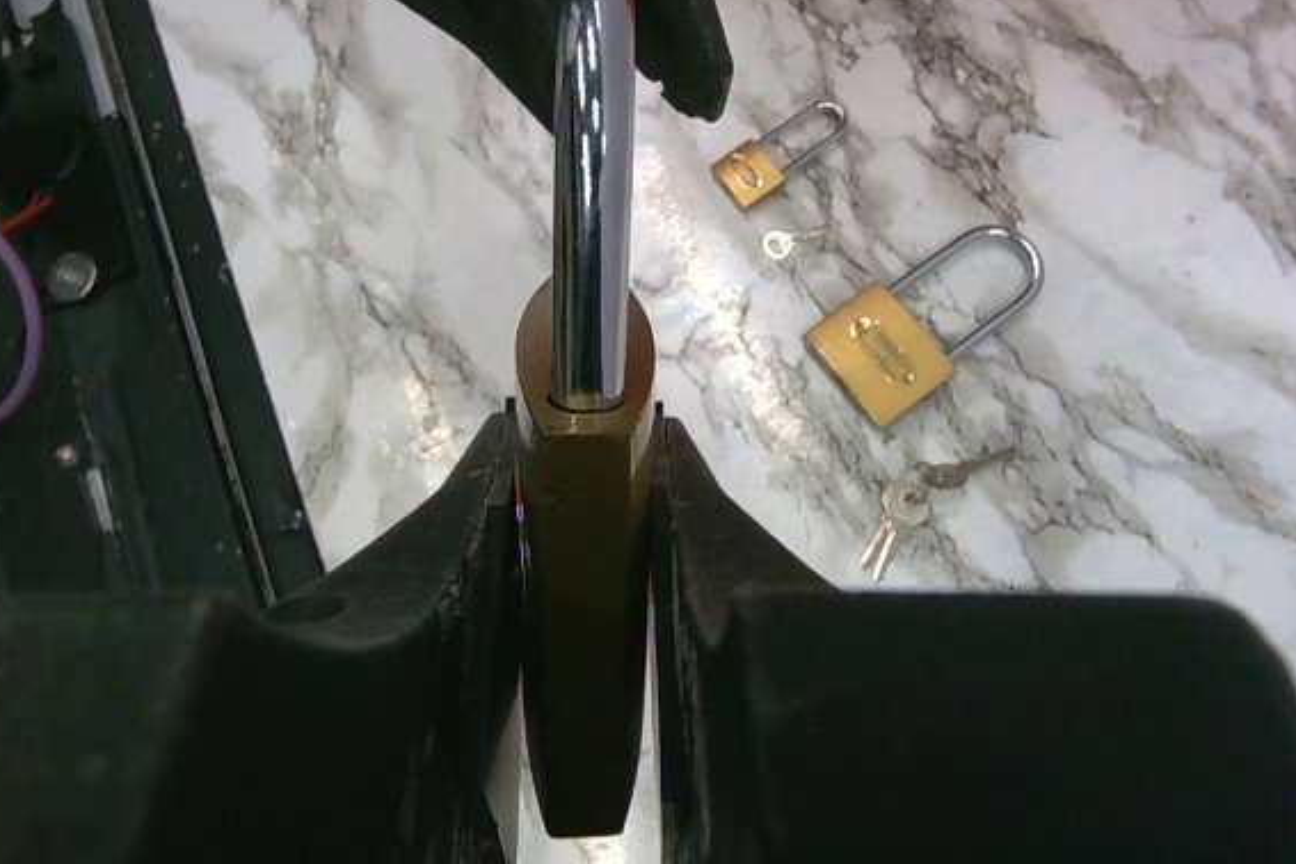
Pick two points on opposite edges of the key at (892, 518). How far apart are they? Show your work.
Real span ≈ 4.5 cm
Edges: (860, 563), (918, 484)
Span in pixels = √((918 - 860)² + (563 - 484)²) = 98 px
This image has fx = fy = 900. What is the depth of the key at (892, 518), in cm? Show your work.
Distance = focal length × real span / span in pixels = 900 × 4.5 / 98 = 41.3 cm
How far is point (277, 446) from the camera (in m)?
0.466
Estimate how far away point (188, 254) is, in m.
0.509
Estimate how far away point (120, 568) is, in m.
0.455
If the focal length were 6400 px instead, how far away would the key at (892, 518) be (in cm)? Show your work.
Distance = focal length × real span / span in pixels = 6400 × 4.5 / 98 = 293.9 cm
